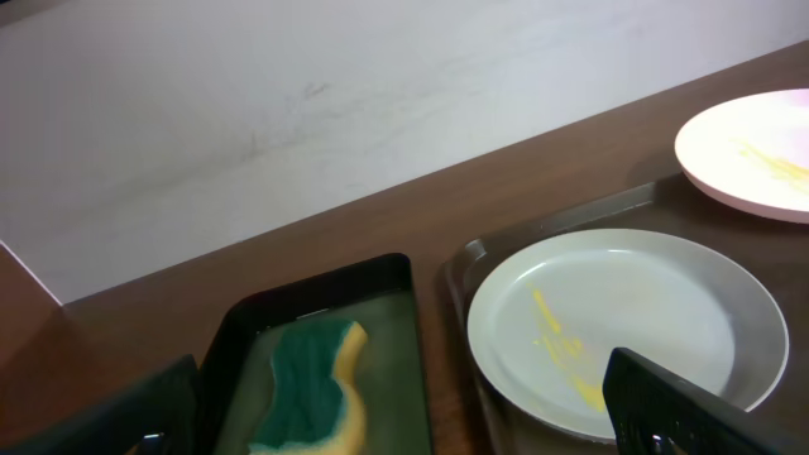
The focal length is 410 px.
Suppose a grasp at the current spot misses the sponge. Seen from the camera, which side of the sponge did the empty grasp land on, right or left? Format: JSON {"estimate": "right"}
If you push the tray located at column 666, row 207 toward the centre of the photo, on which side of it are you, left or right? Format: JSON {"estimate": "right"}
